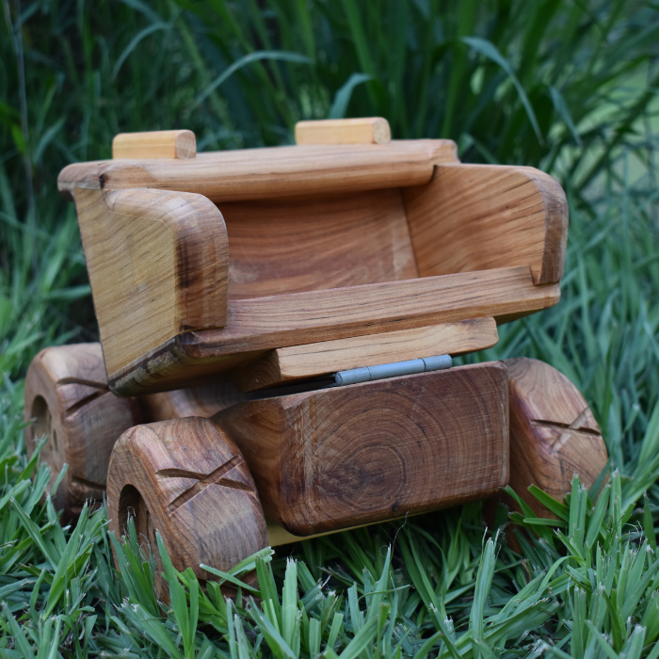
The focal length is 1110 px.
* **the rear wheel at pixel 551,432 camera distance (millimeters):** 492
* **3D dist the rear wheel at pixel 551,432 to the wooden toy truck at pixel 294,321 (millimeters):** 131
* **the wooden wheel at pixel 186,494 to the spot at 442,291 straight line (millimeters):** 139
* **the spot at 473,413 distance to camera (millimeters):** 469
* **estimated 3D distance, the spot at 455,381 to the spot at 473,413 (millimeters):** 17
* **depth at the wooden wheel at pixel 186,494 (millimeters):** 440
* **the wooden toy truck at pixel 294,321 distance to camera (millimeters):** 447
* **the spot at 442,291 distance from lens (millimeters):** 477
